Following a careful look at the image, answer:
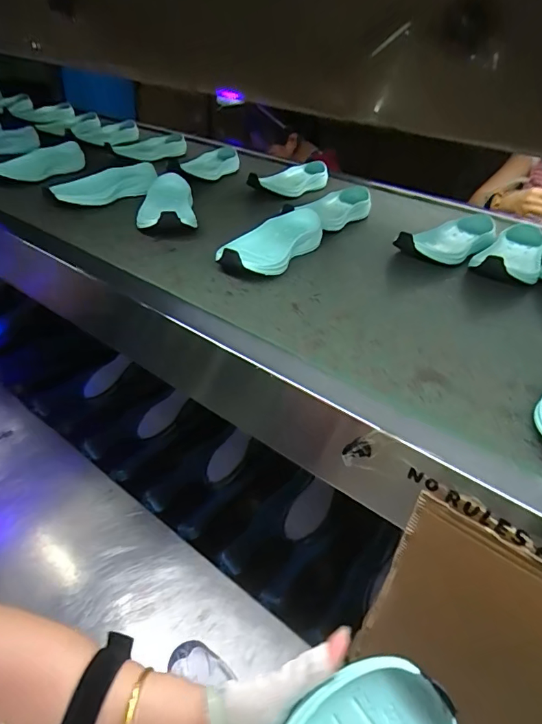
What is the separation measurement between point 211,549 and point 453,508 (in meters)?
0.517

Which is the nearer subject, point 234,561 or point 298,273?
point 298,273

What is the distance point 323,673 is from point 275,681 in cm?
3.2

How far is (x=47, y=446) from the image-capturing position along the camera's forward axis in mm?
817

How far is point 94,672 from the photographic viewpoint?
0.961ft

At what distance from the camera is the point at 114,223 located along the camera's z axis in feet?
2.305

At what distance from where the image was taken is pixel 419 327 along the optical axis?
497mm

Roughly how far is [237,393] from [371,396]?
0.525m

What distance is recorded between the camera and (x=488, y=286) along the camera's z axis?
0.629 metres

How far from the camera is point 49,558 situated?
2.174 ft

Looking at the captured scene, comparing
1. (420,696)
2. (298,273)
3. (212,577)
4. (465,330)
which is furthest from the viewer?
(212,577)

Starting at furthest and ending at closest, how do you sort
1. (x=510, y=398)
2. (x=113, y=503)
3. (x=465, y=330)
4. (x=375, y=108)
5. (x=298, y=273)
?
(x=113, y=503)
(x=298, y=273)
(x=465, y=330)
(x=510, y=398)
(x=375, y=108)

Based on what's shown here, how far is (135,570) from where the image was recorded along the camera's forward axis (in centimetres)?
64.3

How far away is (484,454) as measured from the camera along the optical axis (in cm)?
34.0

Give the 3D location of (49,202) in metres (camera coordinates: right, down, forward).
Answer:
(-0.364, -0.261, 0.708)

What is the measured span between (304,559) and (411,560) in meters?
0.387

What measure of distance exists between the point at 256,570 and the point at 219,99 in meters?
1.300

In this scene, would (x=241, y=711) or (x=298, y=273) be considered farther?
(x=298, y=273)

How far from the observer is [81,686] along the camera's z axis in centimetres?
28.5

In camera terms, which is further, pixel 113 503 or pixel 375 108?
pixel 113 503

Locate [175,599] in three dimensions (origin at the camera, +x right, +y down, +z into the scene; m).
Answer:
(-0.136, 0.340, 0.618)

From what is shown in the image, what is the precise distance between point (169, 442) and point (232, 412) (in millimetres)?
146

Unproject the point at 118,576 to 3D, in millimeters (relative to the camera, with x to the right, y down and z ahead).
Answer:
(-226, 317, 637)
